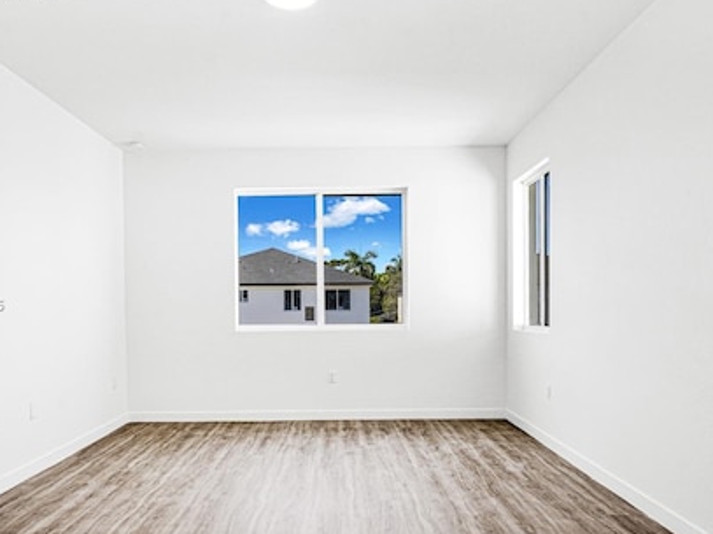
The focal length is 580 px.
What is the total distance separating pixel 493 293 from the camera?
540 centimetres

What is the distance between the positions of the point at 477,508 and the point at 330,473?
1018 millimetres

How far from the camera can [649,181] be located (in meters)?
2.92

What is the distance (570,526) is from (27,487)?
9.97ft

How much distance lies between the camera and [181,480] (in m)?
3.45

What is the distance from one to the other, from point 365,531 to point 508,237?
3.39 meters

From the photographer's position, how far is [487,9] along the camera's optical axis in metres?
2.95

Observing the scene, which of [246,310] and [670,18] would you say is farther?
[246,310]

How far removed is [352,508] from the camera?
2.94 meters

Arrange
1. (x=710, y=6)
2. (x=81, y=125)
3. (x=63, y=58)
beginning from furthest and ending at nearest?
1. (x=81, y=125)
2. (x=63, y=58)
3. (x=710, y=6)

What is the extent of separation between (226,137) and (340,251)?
1493mm

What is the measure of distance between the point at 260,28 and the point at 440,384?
11.5 ft

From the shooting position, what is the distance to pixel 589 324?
140 inches

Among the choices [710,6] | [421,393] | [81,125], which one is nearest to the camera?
[710,6]

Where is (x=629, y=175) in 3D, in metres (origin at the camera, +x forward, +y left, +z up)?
(3.11, -1.43, 0.47)

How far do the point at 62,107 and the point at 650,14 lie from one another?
3757mm

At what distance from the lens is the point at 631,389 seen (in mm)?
3014

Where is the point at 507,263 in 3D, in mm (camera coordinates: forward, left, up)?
(5374, -1383, 22)

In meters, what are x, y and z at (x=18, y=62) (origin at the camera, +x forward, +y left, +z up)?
(3.41, 1.98, 1.19)

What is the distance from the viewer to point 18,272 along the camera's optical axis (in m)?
3.55

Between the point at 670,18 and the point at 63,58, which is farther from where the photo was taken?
the point at 63,58

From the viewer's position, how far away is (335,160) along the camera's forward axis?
215 inches

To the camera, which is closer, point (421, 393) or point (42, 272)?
point (42, 272)
